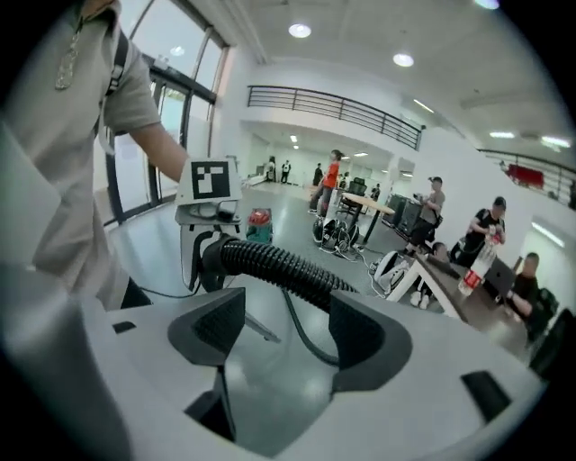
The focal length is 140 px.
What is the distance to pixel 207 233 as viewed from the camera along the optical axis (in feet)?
0.614

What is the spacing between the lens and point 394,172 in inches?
136.31

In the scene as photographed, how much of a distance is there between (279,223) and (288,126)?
376.6 centimetres

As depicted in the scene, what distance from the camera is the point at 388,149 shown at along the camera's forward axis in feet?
11.747

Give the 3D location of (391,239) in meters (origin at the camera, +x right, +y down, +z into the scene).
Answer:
(2.672, 0.378, 2.851)

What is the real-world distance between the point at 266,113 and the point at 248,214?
3640mm

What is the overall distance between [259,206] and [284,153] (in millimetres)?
4744

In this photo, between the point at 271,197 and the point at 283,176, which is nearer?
the point at 271,197

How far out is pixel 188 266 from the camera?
0.545 feet

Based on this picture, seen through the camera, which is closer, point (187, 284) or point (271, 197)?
point (187, 284)

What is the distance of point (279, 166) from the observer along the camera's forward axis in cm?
692.9

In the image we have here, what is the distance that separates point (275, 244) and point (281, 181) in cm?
597.4

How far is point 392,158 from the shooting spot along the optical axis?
3709 mm

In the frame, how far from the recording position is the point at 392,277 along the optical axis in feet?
4.068

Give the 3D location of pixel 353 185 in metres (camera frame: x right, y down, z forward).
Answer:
(2.083, -1.183, 3.708)

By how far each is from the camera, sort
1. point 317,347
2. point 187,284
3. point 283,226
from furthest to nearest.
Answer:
point 283,226
point 317,347
point 187,284

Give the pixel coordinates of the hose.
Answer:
[280,266]

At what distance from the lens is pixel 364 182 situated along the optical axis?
3.567 m
